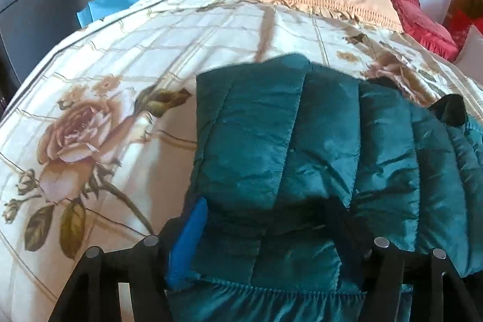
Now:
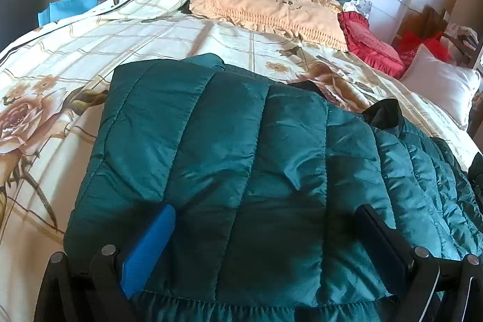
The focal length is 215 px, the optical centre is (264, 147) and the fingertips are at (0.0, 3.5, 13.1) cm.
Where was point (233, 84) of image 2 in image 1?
[332, 85]
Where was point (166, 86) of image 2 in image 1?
[265, 89]
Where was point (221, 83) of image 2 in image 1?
[322, 84]
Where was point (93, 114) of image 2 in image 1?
[175, 116]
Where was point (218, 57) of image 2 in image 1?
[303, 56]
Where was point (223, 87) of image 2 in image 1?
[324, 88]
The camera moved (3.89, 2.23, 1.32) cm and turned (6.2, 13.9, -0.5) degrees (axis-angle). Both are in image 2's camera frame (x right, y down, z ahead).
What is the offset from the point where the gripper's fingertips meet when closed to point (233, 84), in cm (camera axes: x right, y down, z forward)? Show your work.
Same point in image 1: (332, 85)
Lens distortion: too large to triangulate
Depth by eye ≈ 14.9 cm
Right of the camera = (x - centre x) × depth / focal length = (233 - 264) × 14.9 / 215 = -2.1 cm
Down from the camera = (y - centre y) × depth / focal length = (84 - 147) × 14.9 / 215 = -4.4 cm
Offset = (right, down, depth) - fingertips = (-2.1, -4.4, 14.9) - (0.0, 3.5, 13.1) = (-2.1, -7.9, 1.8) cm
Between the fingers? no
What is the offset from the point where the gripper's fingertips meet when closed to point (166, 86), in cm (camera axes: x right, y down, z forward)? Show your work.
Same point in image 1: (265, 89)
Lens distortion: too large to triangulate
Depth by eye ≈ 13.6 cm
Right of the camera ≈ -6.9 cm
Down from the camera ≈ -4.3 cm
Offset = (right, down, depth) - fingertips = (-6.9, -4.3, 13.6) - (0.0, 3.5, 13.1) = (-6.9, -7.8, 0.5) cm
Between the fingers? no
